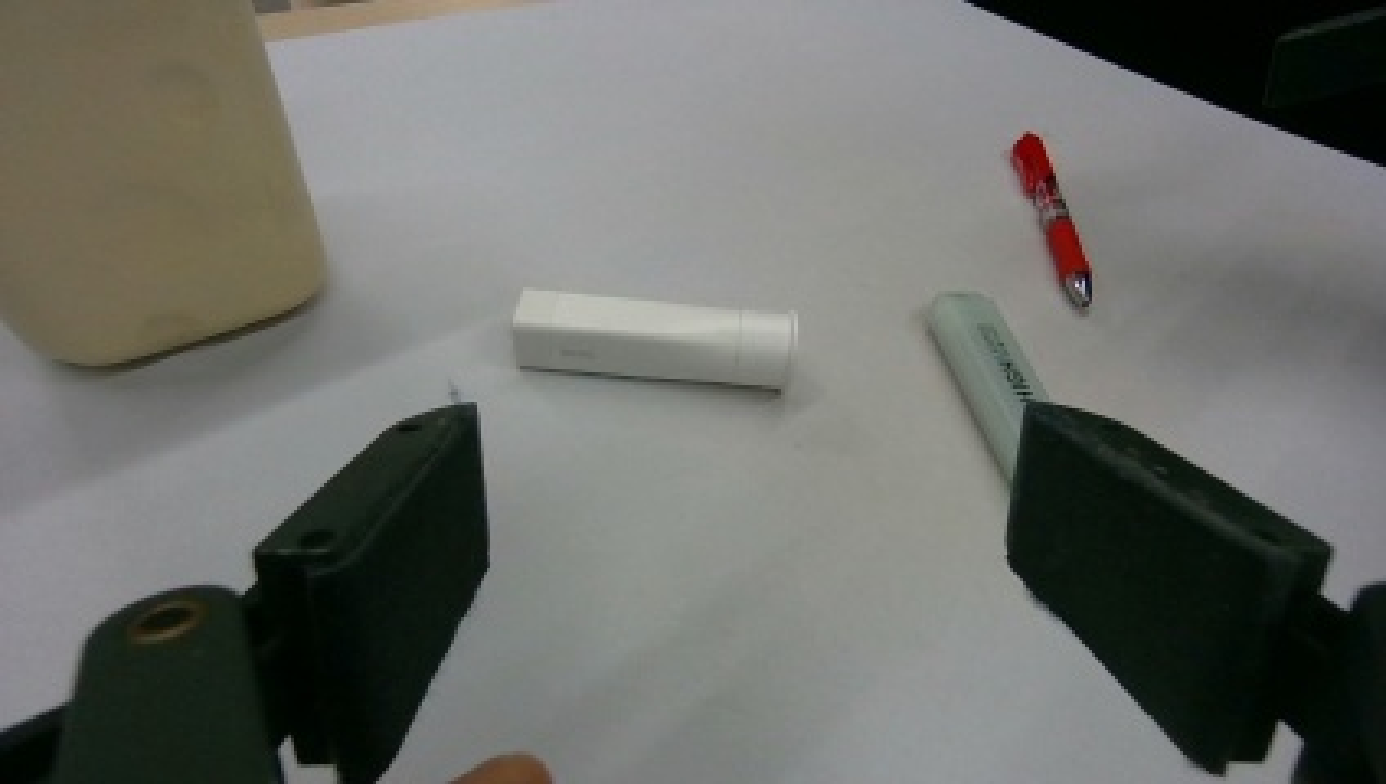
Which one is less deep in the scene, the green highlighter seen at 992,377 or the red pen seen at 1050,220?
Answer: The green highlighter.
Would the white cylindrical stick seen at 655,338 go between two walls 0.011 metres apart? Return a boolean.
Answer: False
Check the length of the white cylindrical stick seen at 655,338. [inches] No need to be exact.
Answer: Approx. 3 inches.
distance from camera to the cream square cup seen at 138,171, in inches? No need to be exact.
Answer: Approx. 7 inches.
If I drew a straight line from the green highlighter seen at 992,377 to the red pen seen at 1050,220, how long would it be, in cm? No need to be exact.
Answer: Approx. 13 centimetres.
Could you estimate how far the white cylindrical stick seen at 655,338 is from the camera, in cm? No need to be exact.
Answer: Approx. 22 centimetres.
